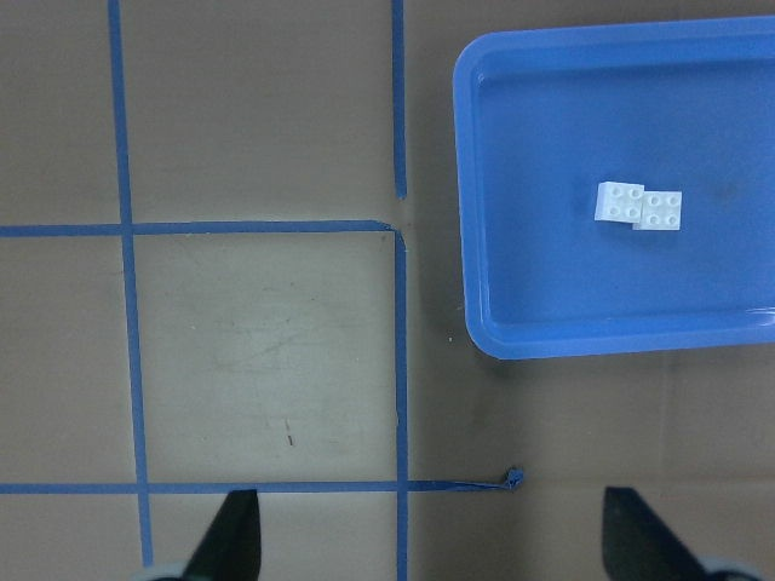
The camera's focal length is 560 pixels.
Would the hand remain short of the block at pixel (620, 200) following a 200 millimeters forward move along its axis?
yes
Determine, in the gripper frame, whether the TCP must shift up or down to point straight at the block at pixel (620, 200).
up
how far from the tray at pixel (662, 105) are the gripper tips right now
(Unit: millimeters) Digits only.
447
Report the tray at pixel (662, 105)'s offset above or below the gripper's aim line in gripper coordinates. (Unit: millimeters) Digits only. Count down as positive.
-180
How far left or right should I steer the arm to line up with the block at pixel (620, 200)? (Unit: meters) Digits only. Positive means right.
0.178
